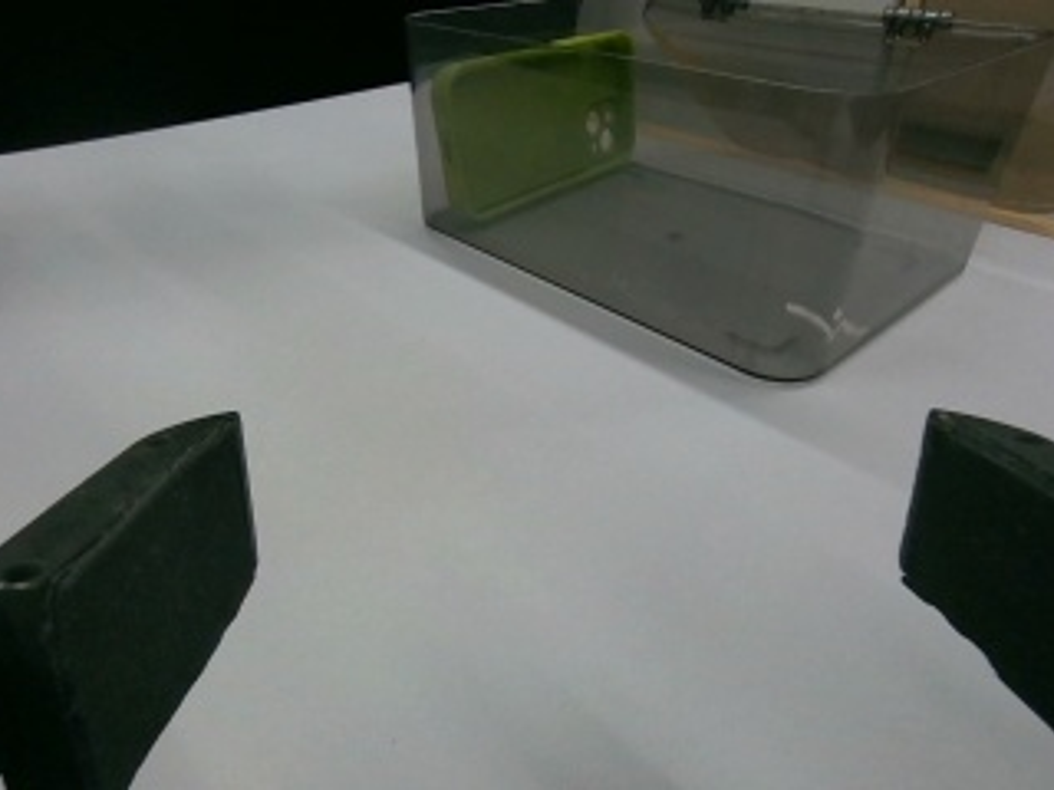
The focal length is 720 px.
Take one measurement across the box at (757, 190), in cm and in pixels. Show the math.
Actual size ≈ 33.2 cm
Edge pixels: (424, 171), (1052, 208)
Apparent size = √((1052 - 424)² + (208 - 171)²) = 629 px
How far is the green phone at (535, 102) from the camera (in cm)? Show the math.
Actual size ≈ 5.4 cm
Edge pixels: (524, 50), (555, 192)
Apparent size = √((555 - 524)² + (192 - 50)²) = 145 px
Distance from the camera = focal length · actual size / apparent size = 720 · 5.4 / 145 = 26.8 cm
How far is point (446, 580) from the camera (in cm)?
18.2
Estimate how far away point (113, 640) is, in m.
0.063
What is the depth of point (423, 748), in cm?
14.6
